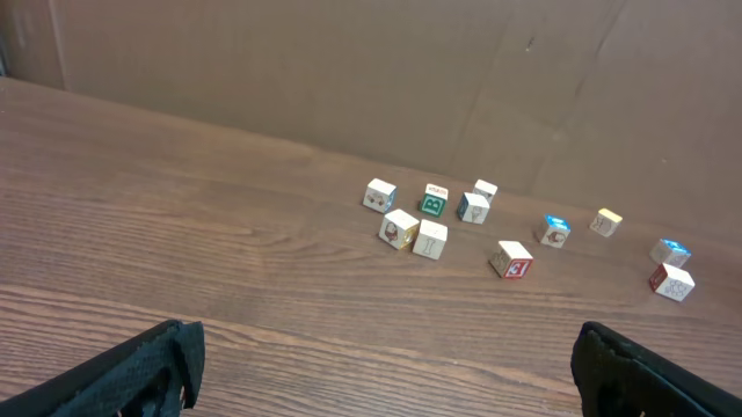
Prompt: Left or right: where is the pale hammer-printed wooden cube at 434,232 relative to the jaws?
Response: right

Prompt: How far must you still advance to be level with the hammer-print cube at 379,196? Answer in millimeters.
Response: 355 millimeters

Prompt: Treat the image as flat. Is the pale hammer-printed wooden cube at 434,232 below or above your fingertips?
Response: above

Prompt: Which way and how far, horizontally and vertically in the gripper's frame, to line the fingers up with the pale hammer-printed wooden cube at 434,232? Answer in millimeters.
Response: right: 67 millimeters and down: 131 millimeters

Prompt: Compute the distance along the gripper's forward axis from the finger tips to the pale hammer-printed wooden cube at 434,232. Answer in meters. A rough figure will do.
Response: 0.29 meters

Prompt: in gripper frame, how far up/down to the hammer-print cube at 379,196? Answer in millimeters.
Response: down: 118 millimeters

